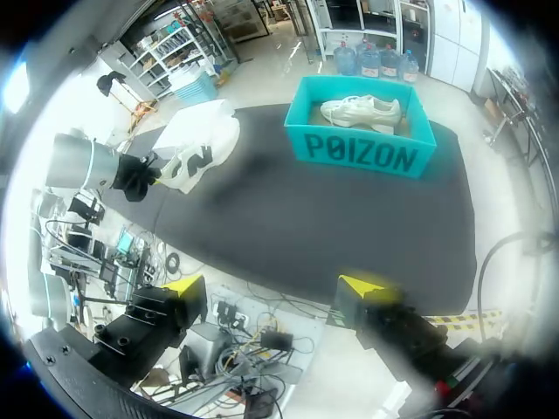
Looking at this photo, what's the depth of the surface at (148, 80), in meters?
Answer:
From the viewpoint of this photo, the surface at (148, 80) is 3.16 m away.
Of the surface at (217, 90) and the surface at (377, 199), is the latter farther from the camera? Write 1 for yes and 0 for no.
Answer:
0
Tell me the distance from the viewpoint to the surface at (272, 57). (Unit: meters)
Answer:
The z-distance from the camera to the surface at (272, 57) is 2.53 m.
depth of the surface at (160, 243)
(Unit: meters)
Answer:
The distance between the lens and the surface at (160, 243) is 1.67 m.
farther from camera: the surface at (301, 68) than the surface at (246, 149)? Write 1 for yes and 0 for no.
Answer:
1
